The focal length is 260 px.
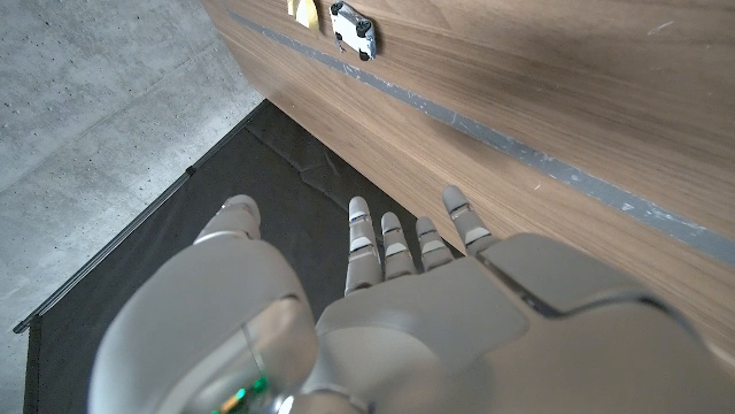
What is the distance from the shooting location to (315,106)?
21.43 inches

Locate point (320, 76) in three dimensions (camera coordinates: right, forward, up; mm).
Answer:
(-69, 433, 213)

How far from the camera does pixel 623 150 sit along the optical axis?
0.17 m

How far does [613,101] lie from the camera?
0.16m

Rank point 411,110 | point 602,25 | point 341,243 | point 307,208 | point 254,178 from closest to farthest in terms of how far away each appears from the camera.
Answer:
point 602,25 → point 411,110 → point 341,243 → point 307,208 → point 254,178

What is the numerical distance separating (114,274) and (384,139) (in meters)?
0.83

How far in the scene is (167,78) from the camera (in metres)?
0.74

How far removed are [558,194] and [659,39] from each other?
0.12 metres

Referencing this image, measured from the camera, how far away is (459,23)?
0.644 ft

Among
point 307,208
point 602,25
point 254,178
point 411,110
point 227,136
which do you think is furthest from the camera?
point 227,136

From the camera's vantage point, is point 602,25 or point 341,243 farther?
point 341,243

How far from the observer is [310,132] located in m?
0.71

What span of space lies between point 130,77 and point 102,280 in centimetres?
52.0

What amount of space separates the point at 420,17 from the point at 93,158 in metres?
0.97

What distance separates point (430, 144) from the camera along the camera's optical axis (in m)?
0.33

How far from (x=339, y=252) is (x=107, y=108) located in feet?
2.46

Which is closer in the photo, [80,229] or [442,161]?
[442,161]

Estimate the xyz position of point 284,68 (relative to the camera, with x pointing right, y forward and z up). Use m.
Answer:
(-0.164, 0.541, 0.282)

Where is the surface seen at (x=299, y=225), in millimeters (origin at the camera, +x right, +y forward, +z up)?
(-146, 595, -26)

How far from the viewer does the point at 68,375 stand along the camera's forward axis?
562mm

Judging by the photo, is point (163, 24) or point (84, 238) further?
point (84, 238)

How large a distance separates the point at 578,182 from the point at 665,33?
0.10 metres

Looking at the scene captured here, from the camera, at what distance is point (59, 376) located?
1.855 ft
